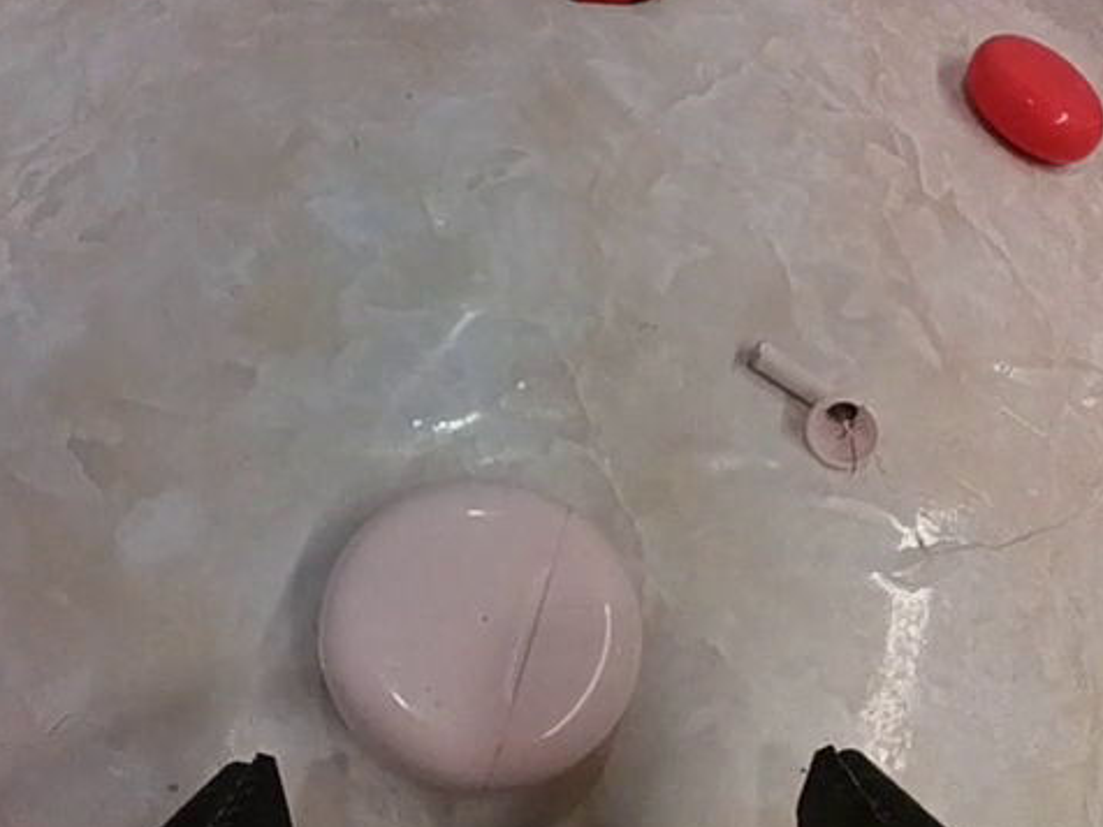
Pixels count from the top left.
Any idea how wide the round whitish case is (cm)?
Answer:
It's about 5 cm across.
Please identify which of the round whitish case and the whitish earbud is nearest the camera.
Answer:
That would be the round whitish case.
